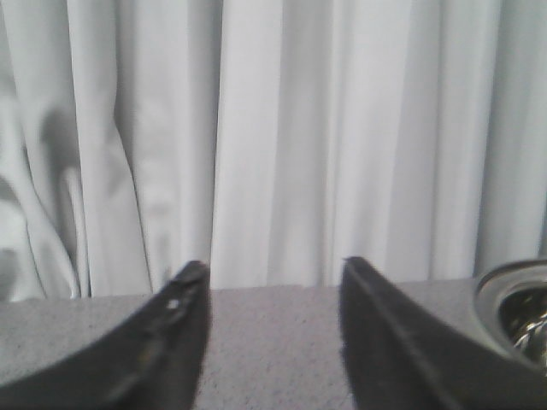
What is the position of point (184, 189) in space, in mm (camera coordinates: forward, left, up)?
(578, 123, -2)

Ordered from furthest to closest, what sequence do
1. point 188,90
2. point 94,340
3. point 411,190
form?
point 411,190
point 188,90
point 94,340

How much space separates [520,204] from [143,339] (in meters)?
0.733

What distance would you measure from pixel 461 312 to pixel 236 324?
11.40 inches

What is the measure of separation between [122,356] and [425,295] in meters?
0.593

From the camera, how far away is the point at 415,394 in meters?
0.060

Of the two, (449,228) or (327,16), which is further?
(449,228)

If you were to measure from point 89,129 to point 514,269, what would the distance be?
478mm

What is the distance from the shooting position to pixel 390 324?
77mm

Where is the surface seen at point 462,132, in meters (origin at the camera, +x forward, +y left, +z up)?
(0.620, -0.276, 0.081)

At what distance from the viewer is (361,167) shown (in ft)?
1.970

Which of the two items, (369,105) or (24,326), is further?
(369,105)

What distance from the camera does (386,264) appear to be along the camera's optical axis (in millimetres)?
630

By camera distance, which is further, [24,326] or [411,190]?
[411,190]

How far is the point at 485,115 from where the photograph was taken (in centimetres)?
61.5

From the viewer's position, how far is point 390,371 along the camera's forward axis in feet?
0.238

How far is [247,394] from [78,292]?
30.9 centimetres

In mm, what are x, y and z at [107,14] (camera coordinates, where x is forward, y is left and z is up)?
(519, 204, 211)

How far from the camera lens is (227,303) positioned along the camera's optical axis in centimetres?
55.4

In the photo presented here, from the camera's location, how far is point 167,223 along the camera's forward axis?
594mm

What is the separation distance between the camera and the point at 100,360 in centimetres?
6.2

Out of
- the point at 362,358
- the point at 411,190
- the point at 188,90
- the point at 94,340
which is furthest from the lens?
the point at 411,190

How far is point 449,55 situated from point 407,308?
1.995ft
